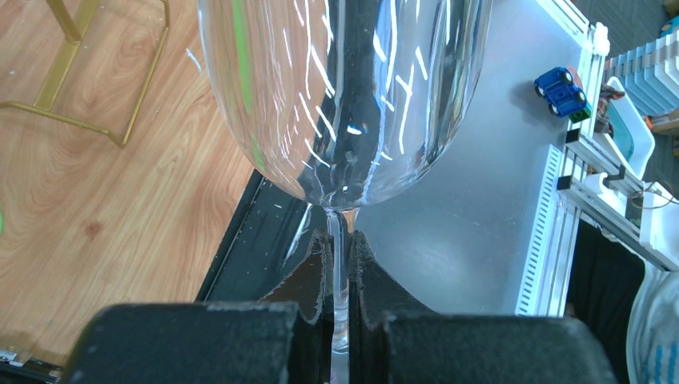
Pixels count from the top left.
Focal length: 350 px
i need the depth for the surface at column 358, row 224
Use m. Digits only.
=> 0.461
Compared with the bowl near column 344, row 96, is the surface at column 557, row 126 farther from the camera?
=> Yep
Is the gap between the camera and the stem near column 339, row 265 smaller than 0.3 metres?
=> Yep
